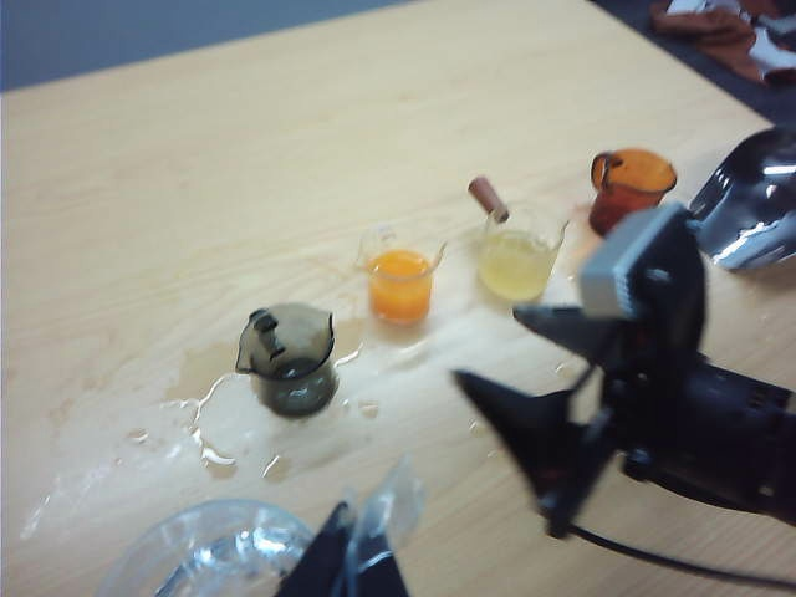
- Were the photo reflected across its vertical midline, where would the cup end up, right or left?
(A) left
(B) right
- (A)
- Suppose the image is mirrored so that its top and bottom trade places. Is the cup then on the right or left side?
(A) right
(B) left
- (A)
